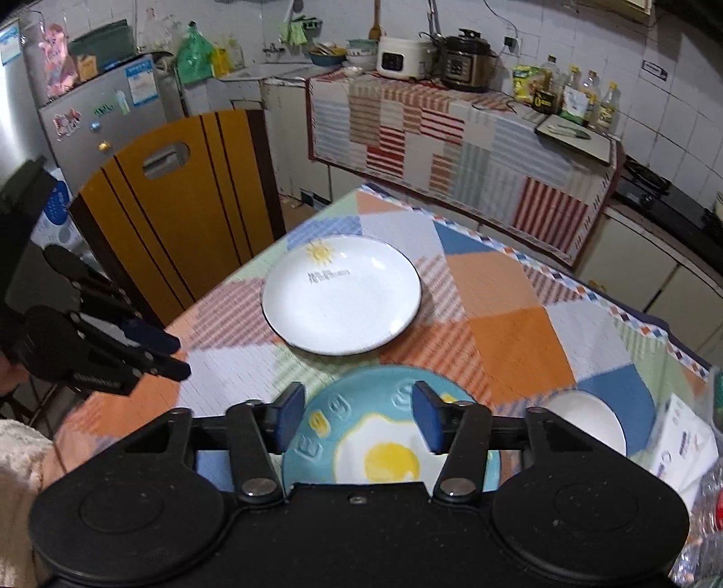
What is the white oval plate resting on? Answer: A table with a patchwork tablecloth
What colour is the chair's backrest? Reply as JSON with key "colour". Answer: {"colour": "yellow-brown with dark stripes"}
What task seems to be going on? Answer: Robot grippers seem to be handling or arranging dishes on a table.
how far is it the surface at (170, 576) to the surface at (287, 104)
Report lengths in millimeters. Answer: 1844mm or so.
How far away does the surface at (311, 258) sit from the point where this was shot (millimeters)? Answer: About 475mm.
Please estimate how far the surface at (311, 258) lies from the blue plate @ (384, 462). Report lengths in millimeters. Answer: roughly 296mm
